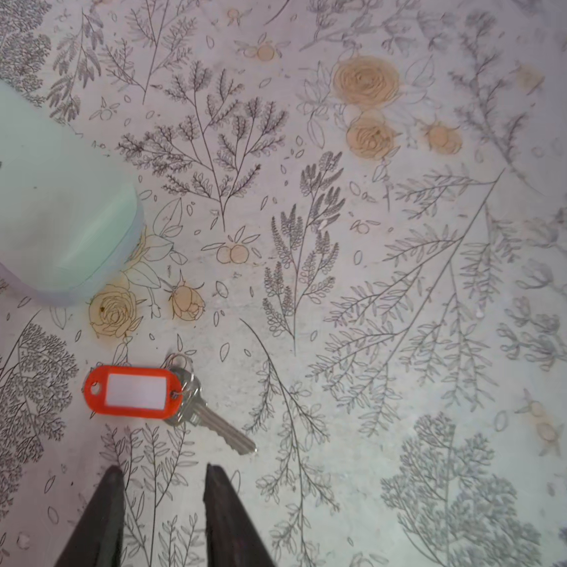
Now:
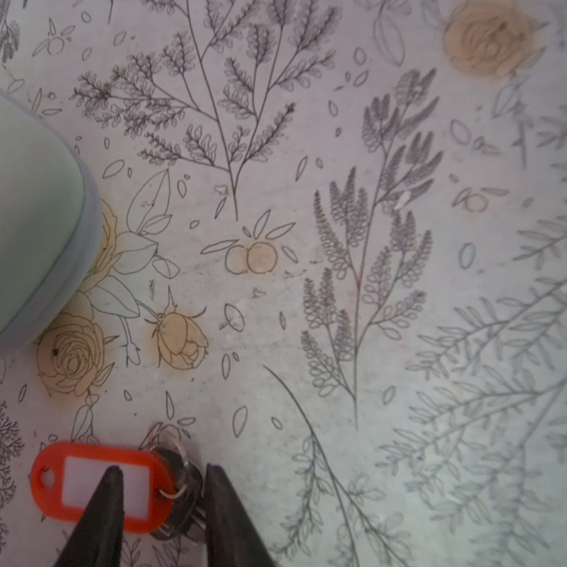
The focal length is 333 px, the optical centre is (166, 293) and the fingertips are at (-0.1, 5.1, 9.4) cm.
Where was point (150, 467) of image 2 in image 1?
[167, 377]
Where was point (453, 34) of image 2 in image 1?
[351, 133]
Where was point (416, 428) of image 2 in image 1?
[329, 354]
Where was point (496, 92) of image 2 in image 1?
[374, 168]
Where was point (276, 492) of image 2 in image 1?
[246, 394]
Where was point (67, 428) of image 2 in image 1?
[110, 358]
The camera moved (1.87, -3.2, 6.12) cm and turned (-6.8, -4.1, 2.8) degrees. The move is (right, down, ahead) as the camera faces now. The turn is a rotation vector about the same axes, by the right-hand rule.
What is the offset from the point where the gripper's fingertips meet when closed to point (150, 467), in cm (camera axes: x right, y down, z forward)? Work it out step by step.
In image 1: (167, 377)
Lens distortion: small
With the camera's turn undone = (167, 377) rotated by (6.8, 4.1, -2.8) degrees = (194, 335)
Parallax in y = 335 − 467 = -132 px
Pixels from centre = 335 − 293 = 42 px
Depth = (focal length × move down − pixels from centre × move ahead) ÷ parallax = (333 × (-3.2) − 42 × 6.12) ÷ (-132) = (-1065.6 − 257.04) ÷ (-132) = -1322.64 ÷ (-132) = 10.0 cm
Right of the camera ≈ -0.5 cm
Down from the camera ≈ 4.9 cm
From the fingertips = (right, down, depth) − fingertips = (-0.5, 4.9, 10.0) − (-0.1, 5.1, 9.4) = (-0.4, -0.2, 0.6) cm
Between the fingers? maybe
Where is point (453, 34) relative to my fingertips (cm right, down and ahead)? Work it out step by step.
In image 1: (351, 133)
Lens distortion: small
With the camera's turn undone = (351, 133) rotated by (6.8, 4.1, -2.8) degrees = (388, 61)
Parallax in x = 388 − 453 = -65 px
Pixels from centre = 388 − 166 = 222 px
Depth = (focal length × move right − pixels from centre × move ahead) ÷ parallax = (333 × 1.87 − 222 × 6.12) ÷ (-65) = (622.71 − 1358.64) ÷ (-65) = -735.93 ÷ (-65) = 11.3 cm
Right of the camera ≈ 9.7 cm
Down from the camera ≈ -8.2 cm
From the fingertips = (right, down, depth) − fingertips = (9.7, -8.2, 11.3) − (-0.1, 5.1, 9.4) = (9.8, -13.3, 1.9) cm
Between the fingers? no
